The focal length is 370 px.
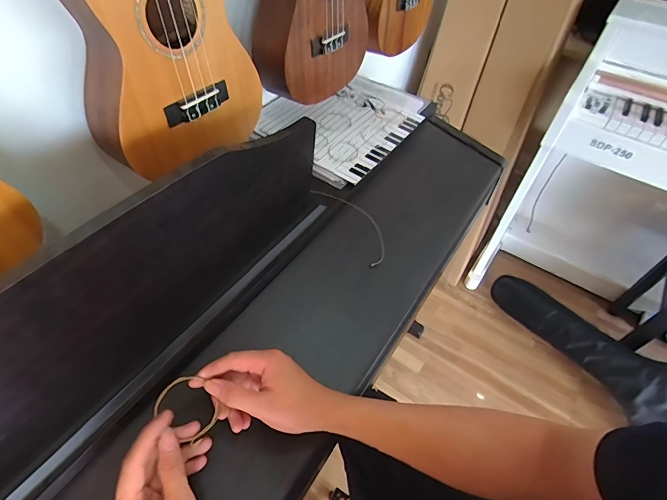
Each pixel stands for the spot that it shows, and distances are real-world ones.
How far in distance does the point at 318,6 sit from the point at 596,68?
84.5 centimetres

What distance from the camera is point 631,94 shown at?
0.92 m

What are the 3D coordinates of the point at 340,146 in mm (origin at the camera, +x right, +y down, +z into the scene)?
(12, -177, 639)

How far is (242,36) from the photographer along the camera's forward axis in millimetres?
606

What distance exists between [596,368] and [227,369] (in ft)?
3.75

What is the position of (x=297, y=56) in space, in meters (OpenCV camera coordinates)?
(-0.052, -0.285, 0.548)

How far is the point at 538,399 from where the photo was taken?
1.14 metres

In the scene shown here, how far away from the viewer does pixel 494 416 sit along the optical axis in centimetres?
39.0

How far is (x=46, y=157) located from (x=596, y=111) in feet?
3.58

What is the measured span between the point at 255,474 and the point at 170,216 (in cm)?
28.7

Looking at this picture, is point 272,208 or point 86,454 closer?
point 86,454

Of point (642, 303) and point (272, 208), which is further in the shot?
point (642, 303)

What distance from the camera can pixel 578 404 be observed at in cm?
111.5

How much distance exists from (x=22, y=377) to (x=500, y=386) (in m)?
1.21

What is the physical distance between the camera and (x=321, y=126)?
2.217 feet

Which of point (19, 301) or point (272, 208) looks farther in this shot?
point (272, 208)

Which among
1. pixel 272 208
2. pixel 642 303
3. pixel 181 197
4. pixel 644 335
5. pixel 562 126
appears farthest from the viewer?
pixel 642 303

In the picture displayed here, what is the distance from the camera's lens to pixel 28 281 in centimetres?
25.7

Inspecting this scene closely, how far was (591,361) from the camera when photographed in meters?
1.09

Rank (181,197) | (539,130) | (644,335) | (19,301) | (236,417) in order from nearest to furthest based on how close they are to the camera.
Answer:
1. (19,301)
2. (181,197)
3. (236,417)
4. (644,335)
5. (539,130)

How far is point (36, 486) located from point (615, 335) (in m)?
1.55

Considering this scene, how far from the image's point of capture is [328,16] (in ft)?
1.80

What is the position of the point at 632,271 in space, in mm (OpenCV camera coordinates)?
(1024, 72, 1269)
